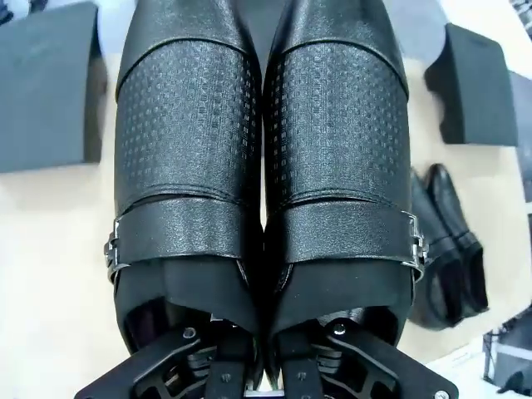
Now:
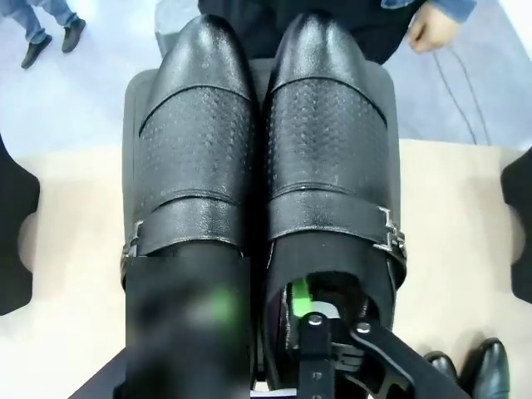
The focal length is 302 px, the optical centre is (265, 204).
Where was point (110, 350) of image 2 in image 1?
hidden
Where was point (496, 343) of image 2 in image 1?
[440, 164]
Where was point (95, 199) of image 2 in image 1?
hidden
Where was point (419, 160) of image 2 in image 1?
hidden
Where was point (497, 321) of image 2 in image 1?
[438, 158]
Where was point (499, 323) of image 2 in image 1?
[440, 160]
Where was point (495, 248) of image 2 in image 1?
[426, 114]
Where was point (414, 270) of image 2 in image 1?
hidden
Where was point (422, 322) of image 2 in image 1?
hidden
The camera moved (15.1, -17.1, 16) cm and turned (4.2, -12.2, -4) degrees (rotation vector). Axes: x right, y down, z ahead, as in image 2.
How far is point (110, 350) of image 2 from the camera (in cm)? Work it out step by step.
Match in image 1: hidden, so can't triangulate
Depth ≈ 28.0 cm
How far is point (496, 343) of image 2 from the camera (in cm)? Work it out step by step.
Match in image 1: (440, 164)
Lens distortion: too large to triangulate
Depth ≈ 24.0 cm
